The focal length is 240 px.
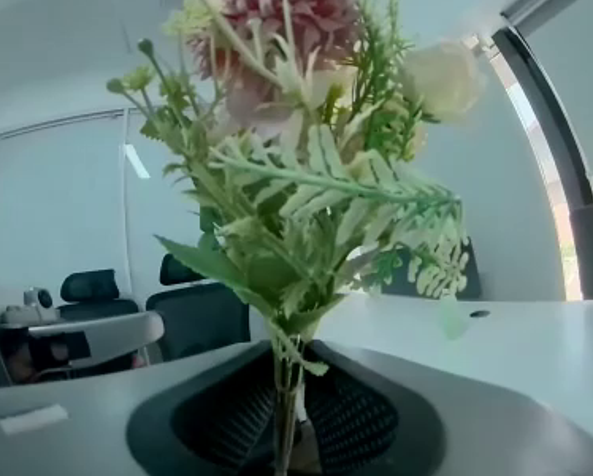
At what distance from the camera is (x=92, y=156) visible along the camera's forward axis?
1.292 m

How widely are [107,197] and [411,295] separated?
1.873 meters

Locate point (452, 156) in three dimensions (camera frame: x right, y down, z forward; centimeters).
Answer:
(68.7, -35.3, 90.2)

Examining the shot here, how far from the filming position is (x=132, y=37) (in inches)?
54.38

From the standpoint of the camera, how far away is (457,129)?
84.7 centimetres

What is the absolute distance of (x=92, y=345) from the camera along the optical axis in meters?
0.131

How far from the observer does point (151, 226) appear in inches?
53.93

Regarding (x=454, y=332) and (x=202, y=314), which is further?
(x=202, y=314)

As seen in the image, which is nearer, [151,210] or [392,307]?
[392,307]

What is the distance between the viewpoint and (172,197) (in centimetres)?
143.9

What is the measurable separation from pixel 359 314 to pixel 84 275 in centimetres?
139.9

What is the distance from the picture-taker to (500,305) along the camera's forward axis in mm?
643

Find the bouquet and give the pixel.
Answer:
(292, 138)

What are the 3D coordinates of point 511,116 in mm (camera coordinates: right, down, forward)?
(778, -429, 624)

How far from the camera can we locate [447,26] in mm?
622

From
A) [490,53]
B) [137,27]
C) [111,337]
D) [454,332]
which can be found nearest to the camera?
[111,337]

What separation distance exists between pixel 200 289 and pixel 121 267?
0.605 m

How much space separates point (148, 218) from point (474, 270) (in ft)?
5.633
